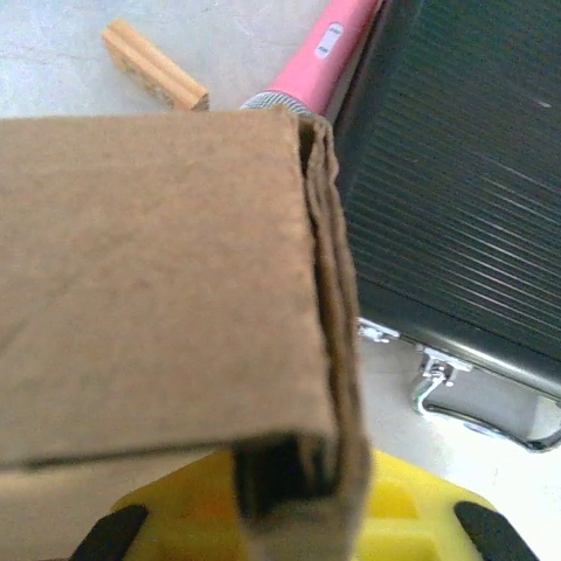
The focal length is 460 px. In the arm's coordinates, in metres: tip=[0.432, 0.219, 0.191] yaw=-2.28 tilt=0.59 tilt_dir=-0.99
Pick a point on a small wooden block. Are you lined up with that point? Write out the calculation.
Small wooden block: pixel (165, 81)
Where the gripper would land: (252, 390)
Error right in the picture ≈ -0.043 m
Error up in the picture ≈ 0.156 m
Picture right, in the arm's axes = (cos(yaw), sin(yaw)) = (cos(-2.28), sin(-2.28)) = (-0.651, -0.759)
Picture up, in the arm's axes = (-sin(yaw), cos(yaw)) = (0.759, -0.651)
Move = error right × picture right + error up × picture up = -0.043 × (-0.651, -0.759) + 0.156 × (0.759, -0.651) = (0.146, -0.069) m
Goal = tip + move = (0.432, 0.219) + (0.146, -0.069) = (0.578, 0.150) m
Length of the move = √(0.146² + (-0.069)²) = 0.161 m
Lined up (within 0.02 m)? 0.161 ≥ 0.02, so no
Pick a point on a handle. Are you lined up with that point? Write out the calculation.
Handle: pixel (309, 78)
Where the gripper would land: (252, 390)
Error right in the picture ≈ 0.032 m
Error up in the picture ≈ 0.158 m
Picture right, in the arm's axes = (cos(yaw), sin(yaw)) = (cos(-2.28), sin(-2.28)) = (-0.651, -0.759)
Picture up, in the arm's axes = (-sin(yaw), cos(yaw)) = (0.759, -0.651)
Move = error right × picture right + error up × picture up = 0.032 × (-0.651, -0.759) + 0.158 × (0.759, -0.651) = (0.099, -0.127) m
Goal = tip + move = (0.432, 0.219) + (0.099, -0.127) = (0.531, 0.092) m
Length of the move = √(0.099² + (-0.127)²) = 0.161 m
Lined up (within 0.02 m)? 0.161 ≥ 0.02, so no
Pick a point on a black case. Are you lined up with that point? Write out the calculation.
Black case: pixel (503, 125)
Where the gripper would land: (252, 390)
Error right in the picture ≈ 0.122 m
Error up in the picture ≈ 0.125 m
Picture right, in the arm's axes = (cos(yaw), sin(yaw)) = (cos(-2.28), sin(-2.28)) = (-0.651, -0.759)
Picture up, in the arm's axes = (-sin(yaw), cos(yaw)) = (0.759, -0.651)
Move = error right × picture right + error up × picture up = 0.122 × (-0.651, -0.759) + 0.125 × (0.759, -0.651) = (0.015, -0.174) m
Goal = tip + move = (0.432, 0.219) + (0.015, -0.174) = (0.447, 0.045) m
Length of the move = √(0.015² + (-0.174)²) = 0.175 m
Lined up (within 0.02 m)? 0.175 ≥ 0.02, so no
